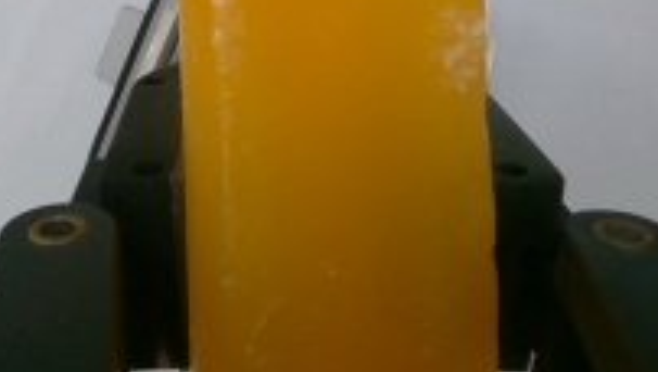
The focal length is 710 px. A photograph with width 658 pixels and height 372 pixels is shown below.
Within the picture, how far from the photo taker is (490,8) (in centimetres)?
23.1

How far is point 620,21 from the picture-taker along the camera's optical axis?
22.9cm

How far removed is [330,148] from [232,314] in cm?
2.1

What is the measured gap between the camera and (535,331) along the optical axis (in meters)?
0.09

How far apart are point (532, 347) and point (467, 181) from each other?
23 millimetres

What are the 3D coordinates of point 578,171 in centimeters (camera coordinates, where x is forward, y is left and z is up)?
(22.7, -7.6, 0.5)

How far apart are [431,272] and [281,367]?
0.063ft

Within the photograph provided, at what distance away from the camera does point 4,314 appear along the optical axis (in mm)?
63

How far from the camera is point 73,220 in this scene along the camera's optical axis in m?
0.08

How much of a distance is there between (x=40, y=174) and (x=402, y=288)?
191 mm

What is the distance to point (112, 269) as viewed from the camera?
0.07 metres

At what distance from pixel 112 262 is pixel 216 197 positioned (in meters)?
0.01

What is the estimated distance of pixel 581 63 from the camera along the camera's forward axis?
0.23 m

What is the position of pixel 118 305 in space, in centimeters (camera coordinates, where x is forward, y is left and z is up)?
(6.8, 2.1, -1.2)

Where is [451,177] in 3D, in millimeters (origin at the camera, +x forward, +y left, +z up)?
(80, -13, 1)

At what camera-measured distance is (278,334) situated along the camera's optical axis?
0.08m

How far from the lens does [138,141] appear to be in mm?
90

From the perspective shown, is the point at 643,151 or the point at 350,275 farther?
the point at 643,151

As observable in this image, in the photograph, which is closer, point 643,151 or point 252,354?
point 252,354

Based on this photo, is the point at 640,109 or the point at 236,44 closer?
the point at 236,44
